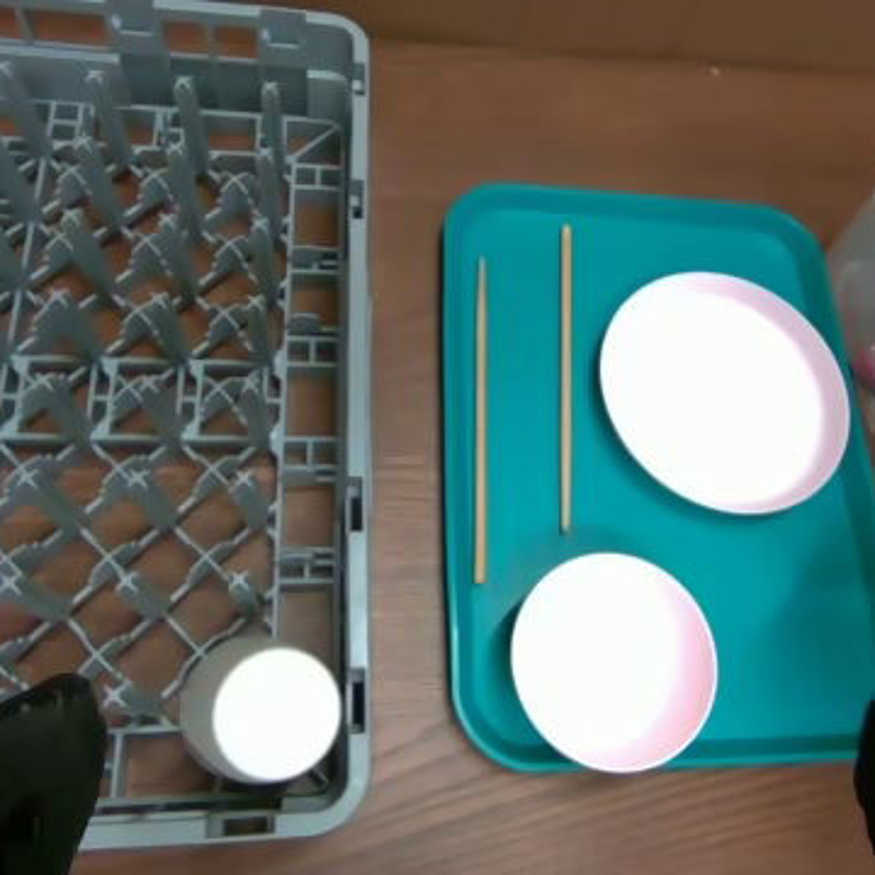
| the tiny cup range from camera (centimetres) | 34.7 |
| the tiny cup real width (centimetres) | 7.2 |
